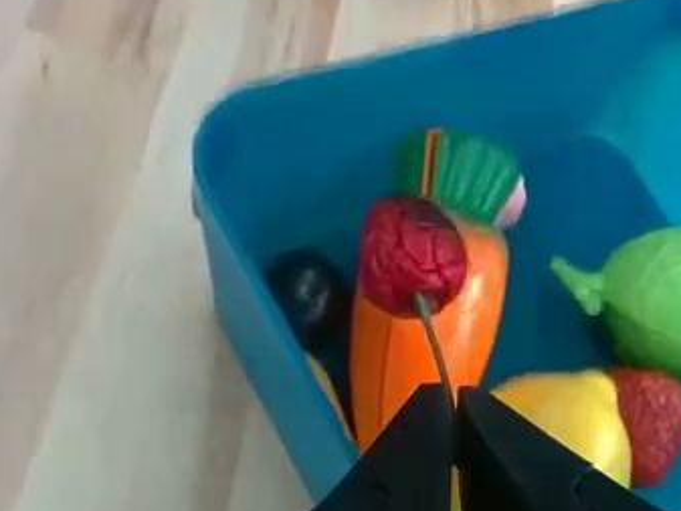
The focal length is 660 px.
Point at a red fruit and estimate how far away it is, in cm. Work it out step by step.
Pixel: (657, 413)
Endpoints: (647, 371), (668, 472)
Size in pixels = sqrt((668 - 647)^2 + (472 - 371)^2) = 103 px
Real size ≈ 2.7 cm
Depth = focal length * real size / size in pixels = 660 * 2.7 / 103 = 17.3 cm
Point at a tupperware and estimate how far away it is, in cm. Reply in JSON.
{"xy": [647, 97], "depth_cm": 23.1}
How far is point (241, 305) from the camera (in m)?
0.131
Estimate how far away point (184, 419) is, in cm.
16.4
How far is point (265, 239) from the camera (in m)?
0.176
